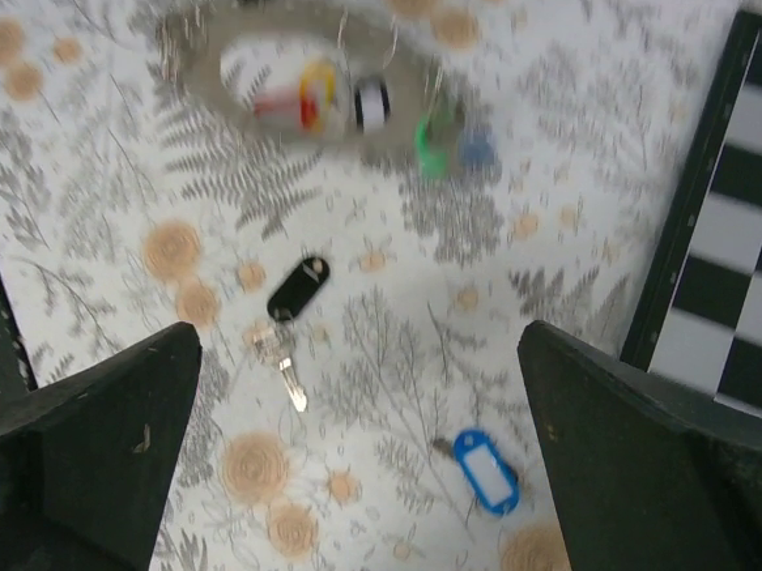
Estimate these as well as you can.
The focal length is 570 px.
[request] Keeping the gripper fixed, does the loose black-tagged key at pixel column 297, row 285 need to slide rightward to come in line with it? True or false?
[reply] true
[request] gripper close to the loose blue-tagged key at pixel column 485, row 471: should it move right or left to line up?
[reply] right
[request] The loose blue-tagged key at pixel column 485, row 471 doesn't move. Which direction in the frame, up or down, does the loose black-tagged key at pixel column 297, row 285 have to travel to reach it?
[reply] down
